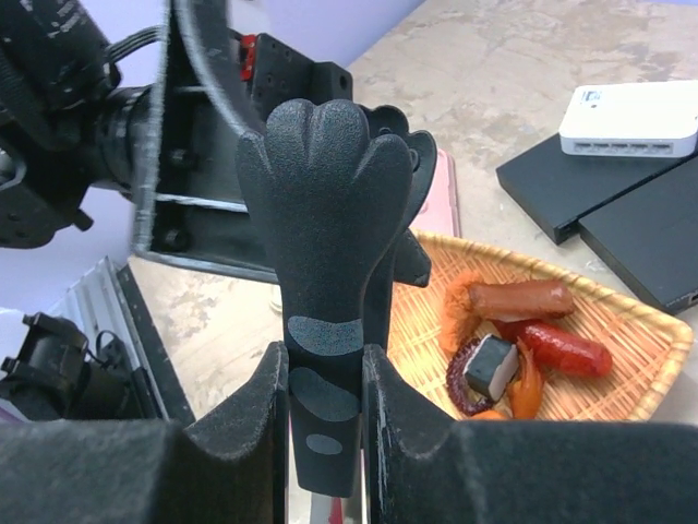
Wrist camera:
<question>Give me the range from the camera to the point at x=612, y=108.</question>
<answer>Somewhere near 43.0 cm.</answer>
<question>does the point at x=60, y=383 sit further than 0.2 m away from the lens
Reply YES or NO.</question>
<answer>YES</answer>
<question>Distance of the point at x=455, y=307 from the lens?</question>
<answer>Somewhere near 38.1 cm.</answer>
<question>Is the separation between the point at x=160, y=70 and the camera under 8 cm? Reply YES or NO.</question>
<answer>NO</answer>
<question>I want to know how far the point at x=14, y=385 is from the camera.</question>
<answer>The camera is 42.2 cm from the point at x=14, y=385.</answer>
